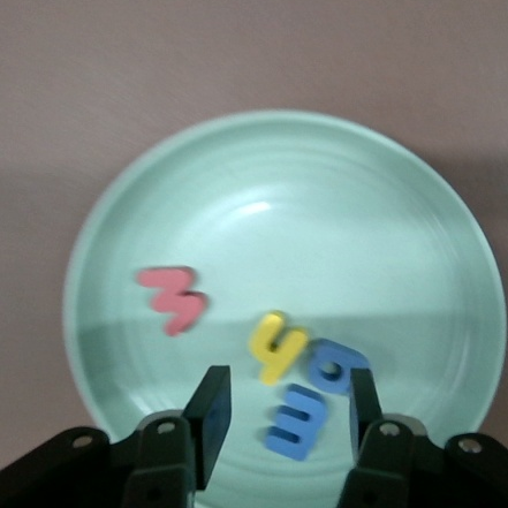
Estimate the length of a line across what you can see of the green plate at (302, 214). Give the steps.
Physical span ≈ 19.5 cm
Edges: (90, 410), (465, 206)
Span in pixels = √((465 - 90)² + (410 - 206)²) = 427 px
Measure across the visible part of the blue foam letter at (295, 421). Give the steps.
Physical span ≈ 2.3 cm
Edges: (277, 413), (317, 432)
Span in pixels = √((317 - 277)² + (432 - 413)²) = 44 px
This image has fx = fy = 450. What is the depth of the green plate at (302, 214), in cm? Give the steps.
Depth = focal length × physical span / span in pixels = 450 × 19.5 / 427 = 20.6 cm
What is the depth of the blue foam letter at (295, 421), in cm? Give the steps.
Depth = focal length × physical span / span in pixels = 450 × 2.3 / 44 = 23.5 cm
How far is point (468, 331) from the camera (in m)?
0.21
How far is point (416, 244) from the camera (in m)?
0.21
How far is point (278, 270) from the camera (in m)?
0.22
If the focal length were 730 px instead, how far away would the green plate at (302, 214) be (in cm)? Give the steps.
Depth = focal length × physical span / span in pixels = 730 × 19.5 / 427 = 33.3 cm
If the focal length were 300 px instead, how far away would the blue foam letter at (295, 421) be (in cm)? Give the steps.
Depth = focal length × physical span / span in pixels = 300 × 2.3 / 44 = 15.7 cm
